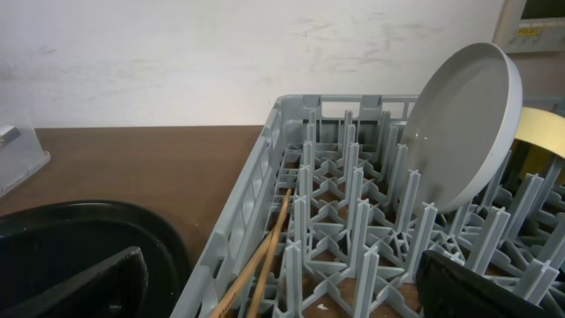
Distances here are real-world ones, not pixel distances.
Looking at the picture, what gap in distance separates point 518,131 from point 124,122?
70.8 cm

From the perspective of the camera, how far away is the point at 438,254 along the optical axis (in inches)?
3.43

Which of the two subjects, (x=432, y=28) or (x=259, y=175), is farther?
(x=432, y=28)

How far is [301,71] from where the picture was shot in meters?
0.576

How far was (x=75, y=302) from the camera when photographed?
0.209 feet

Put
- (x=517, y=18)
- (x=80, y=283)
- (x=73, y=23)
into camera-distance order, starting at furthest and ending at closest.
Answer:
(x=73, y=23) > (x=517, y=18) > (x=80, y=283)

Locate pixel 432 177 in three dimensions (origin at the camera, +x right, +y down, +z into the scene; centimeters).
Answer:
(17.3, 2.2, 32.3)

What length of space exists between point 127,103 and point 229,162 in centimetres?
31.3

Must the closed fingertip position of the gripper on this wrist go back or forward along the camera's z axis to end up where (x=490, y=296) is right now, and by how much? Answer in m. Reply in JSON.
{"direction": "back", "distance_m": 0.031}

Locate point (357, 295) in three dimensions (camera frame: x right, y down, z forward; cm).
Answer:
(5.8, 10.4, 21.5)

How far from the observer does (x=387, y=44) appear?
0.541m

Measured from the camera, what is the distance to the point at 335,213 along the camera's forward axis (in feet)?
1.116

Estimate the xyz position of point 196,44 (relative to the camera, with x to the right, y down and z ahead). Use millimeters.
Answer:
(-165, -225, 565)

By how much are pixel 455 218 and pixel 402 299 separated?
115mm

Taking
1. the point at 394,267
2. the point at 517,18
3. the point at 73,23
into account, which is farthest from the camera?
the point at 73,23

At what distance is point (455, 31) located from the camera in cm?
52.3

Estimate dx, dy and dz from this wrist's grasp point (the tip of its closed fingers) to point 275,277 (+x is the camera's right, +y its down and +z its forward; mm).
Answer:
(-4, 82, 184)

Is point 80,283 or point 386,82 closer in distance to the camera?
point 80,283

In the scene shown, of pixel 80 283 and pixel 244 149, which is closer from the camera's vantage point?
pixel 80 283

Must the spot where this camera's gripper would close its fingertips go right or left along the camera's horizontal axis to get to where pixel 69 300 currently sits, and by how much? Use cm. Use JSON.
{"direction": "left", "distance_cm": 4.6}

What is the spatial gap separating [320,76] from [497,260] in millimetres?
421

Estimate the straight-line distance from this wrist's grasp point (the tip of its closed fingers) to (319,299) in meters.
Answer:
0.195

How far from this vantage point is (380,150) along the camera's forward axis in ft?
1.539

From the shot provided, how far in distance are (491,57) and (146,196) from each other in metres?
0.455

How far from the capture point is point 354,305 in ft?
0.730

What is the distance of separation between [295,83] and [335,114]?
0.133m

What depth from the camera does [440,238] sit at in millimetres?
306
